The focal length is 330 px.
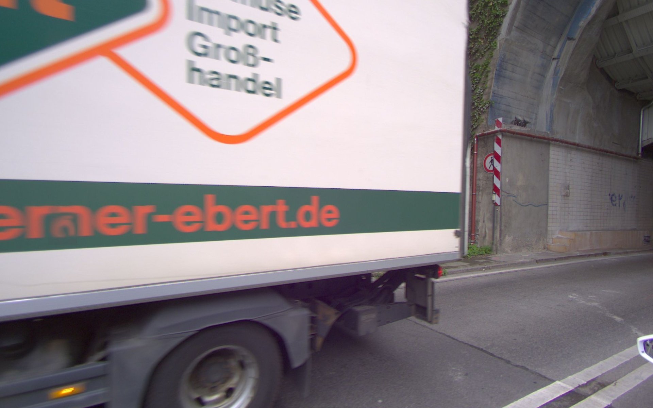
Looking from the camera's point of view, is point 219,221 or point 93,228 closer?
point 93,228

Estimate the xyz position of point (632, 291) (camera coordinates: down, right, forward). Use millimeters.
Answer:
(1479, 5477, 6050)

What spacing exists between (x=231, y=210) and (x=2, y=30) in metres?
1.18

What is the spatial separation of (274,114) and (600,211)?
15.5 m

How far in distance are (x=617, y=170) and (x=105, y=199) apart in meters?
17.6

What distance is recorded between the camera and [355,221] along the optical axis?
2.30 metres

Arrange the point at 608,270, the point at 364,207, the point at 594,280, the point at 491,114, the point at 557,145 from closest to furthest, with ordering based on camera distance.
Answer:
the point at 364,207 → the point at 491,114 → the point at 594,280 → the point at 608,270 → the point at 557,145

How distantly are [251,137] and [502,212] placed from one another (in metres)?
2.43

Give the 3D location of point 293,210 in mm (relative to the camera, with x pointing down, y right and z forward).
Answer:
(22, -218, 2070)

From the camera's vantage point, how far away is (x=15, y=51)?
1360 mm

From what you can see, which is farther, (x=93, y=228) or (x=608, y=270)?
(x=608, y=270)

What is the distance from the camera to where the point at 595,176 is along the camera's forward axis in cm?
1277

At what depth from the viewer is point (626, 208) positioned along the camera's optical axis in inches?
555

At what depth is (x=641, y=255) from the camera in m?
10.7

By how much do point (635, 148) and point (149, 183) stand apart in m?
18.7

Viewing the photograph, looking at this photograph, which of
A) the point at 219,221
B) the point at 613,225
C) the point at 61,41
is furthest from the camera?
the point at 613,225

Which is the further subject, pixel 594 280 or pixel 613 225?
pixel 613 225

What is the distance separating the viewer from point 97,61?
150 centimetres

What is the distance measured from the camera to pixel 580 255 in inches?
401

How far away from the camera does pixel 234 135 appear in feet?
6.19

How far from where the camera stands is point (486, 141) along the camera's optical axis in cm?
300

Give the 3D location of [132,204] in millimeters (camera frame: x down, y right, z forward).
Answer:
(-11, -947, 1611)

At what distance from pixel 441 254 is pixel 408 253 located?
370mm
